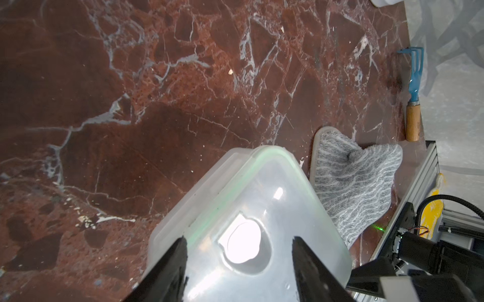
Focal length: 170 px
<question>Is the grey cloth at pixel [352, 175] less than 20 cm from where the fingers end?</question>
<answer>No</answer>
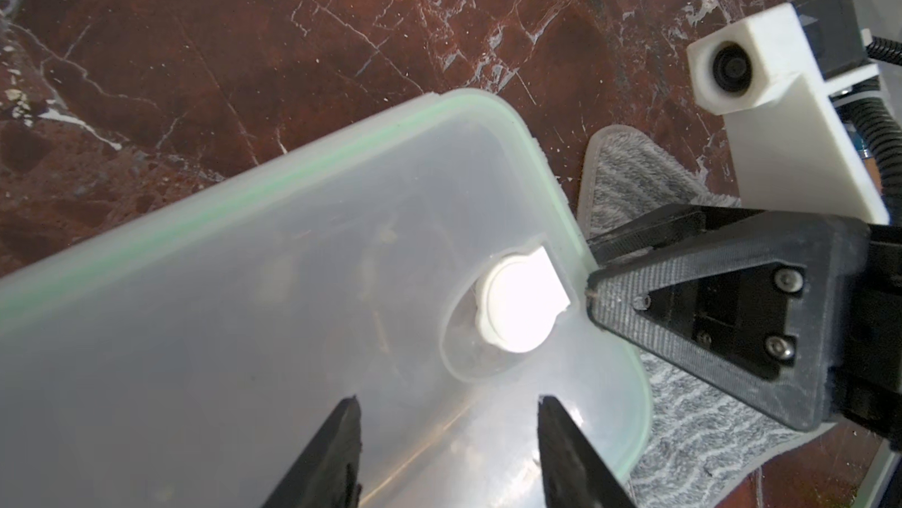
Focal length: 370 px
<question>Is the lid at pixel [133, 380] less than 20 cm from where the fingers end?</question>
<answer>Yes</answer>
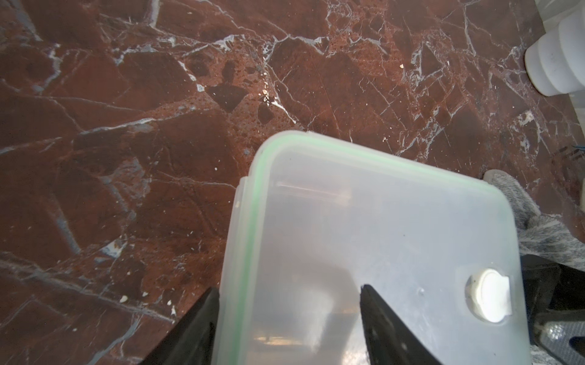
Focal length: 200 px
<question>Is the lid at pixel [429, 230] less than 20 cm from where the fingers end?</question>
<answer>Yes</answer>
